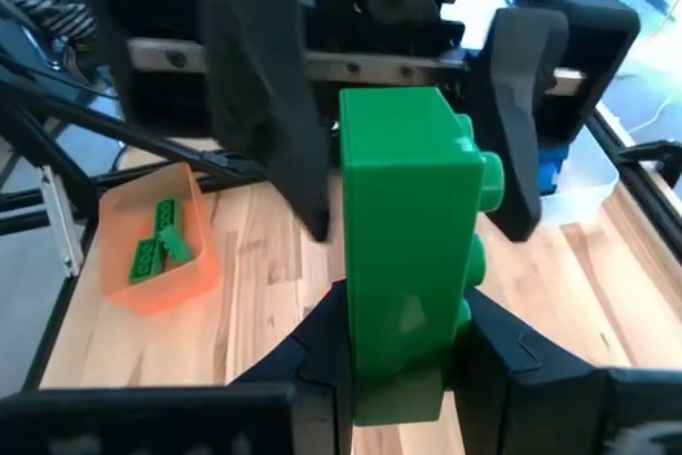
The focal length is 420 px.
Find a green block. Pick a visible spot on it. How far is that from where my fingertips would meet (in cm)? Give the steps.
Where the fingertips would meet: pixel (396, 297), depth: about 10.9 cm
Green block: pixel (407, 226), depth: about 6.5 cm
Forward = object depth - fingertip depth = 6.5 - 10.9 = -4.4 cm
Right of the fingertips: about -0.3 cm
Down from the fingertips: about -1.8 cm
Straight-line distance = sqrt(forward^2 + right^2 + down^2) = sqrt((-4.4)^2 + (-0.3)^2 + (-1.8)^2) = 4.8 cm
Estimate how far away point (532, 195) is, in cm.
13.4
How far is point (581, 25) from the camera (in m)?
0.157
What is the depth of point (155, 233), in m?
0.560
